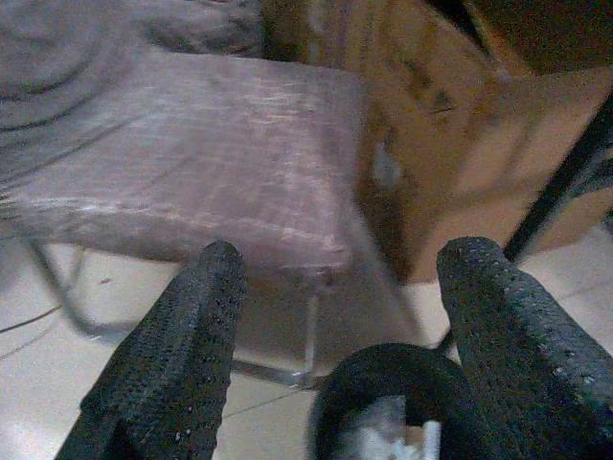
Q1. depth from camera for the spot at <203, 278>
Report lengths in centimeters. Just the number.
A1. 8.1

Q2. So how far away from us is the spot at <115, 30> in this picture? Report lengths in centimeters. Just the number.
A2. 51.2

Q3. From the camera's viewpoint, is the spot at <277, 163> closer in than the spot at <179, 416>?
A3. No

Q4. I need to know: is the spot at <17, 19> over 30 cm from the camera?
A4. Yes

Q5. camera to the spot at <147, 388> distance pls
Report lengths in centimeters. Just the number.
A5. 5.8

Q6. Find the distance between the spot at <17, 19> and the spot at <115, 30>. Report lengths in centimeters. Just the number.
A6. 13.0

